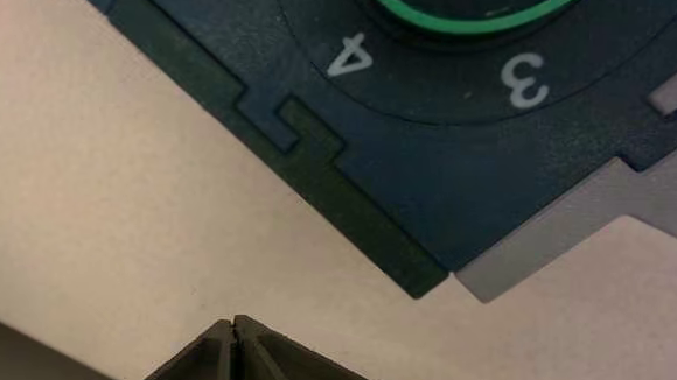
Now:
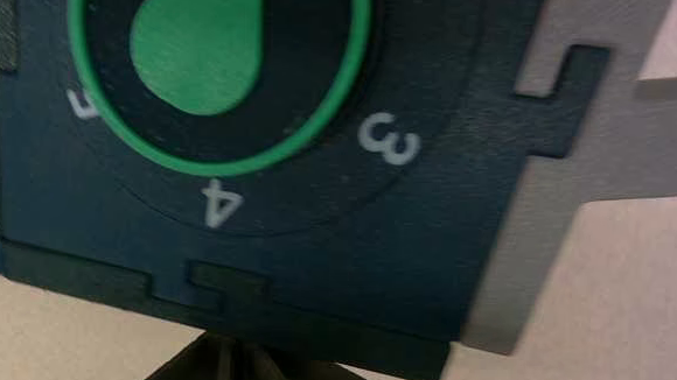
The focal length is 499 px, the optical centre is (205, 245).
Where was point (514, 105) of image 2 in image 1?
moved
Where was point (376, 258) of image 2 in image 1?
moved
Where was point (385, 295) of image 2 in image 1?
moved
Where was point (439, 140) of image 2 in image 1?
moved
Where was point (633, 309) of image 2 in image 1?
out of view
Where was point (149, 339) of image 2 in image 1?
[288, 205]
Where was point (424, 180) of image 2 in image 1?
moved
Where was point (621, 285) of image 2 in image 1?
out of view
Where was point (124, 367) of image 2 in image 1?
[250, 234]
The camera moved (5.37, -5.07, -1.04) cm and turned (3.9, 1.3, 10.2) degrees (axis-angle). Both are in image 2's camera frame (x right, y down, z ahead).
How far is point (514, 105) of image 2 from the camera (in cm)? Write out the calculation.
In image 1: it moved, so can't triangulate
Depth by eye ≈ 7.7 cm
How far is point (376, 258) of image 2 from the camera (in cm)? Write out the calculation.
In image 1: it moved, so can't triangulate
Depth by eye ≈ 9.0 cm
